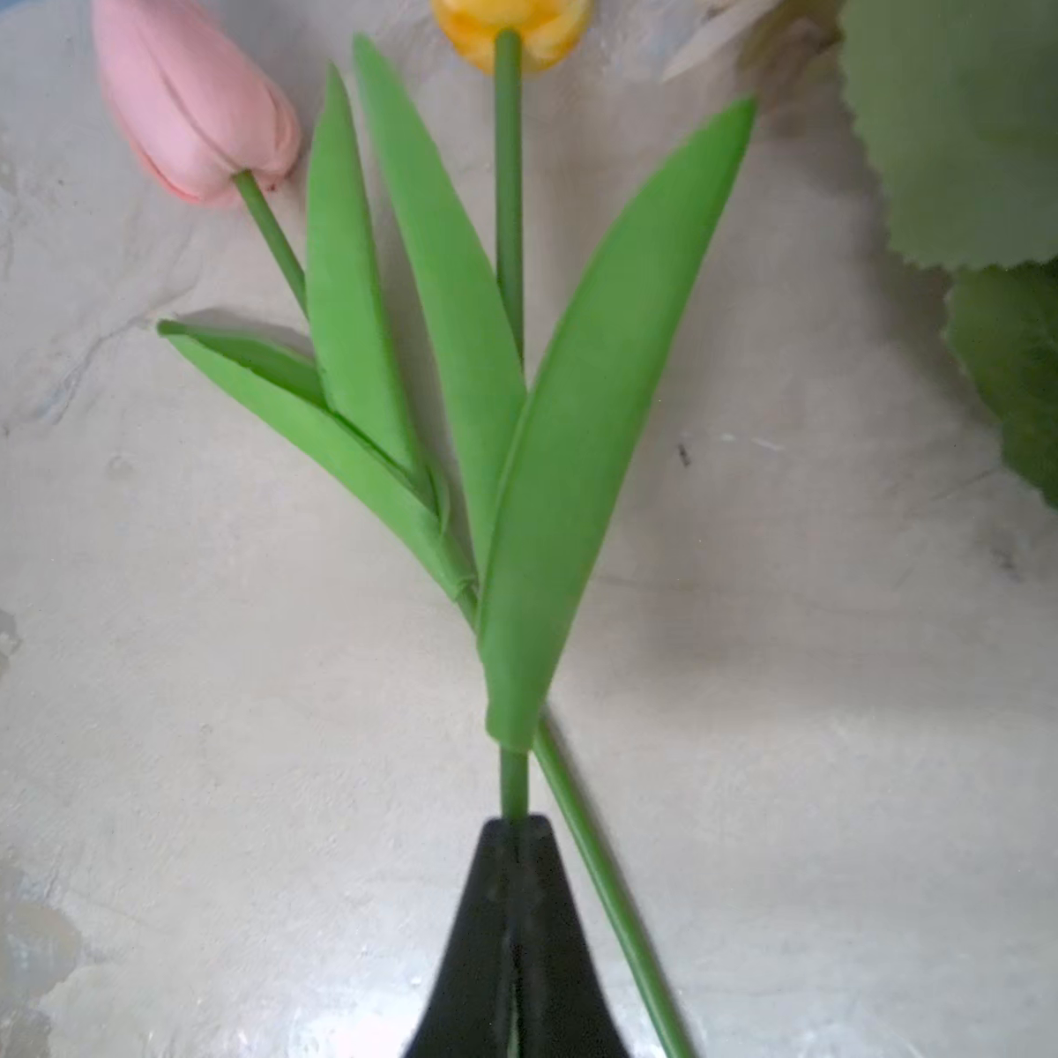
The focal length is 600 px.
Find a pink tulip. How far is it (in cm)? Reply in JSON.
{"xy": [203, 115], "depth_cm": 13.1}
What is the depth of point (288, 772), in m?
0.152
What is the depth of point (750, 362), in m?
0.130
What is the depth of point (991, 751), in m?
0.116
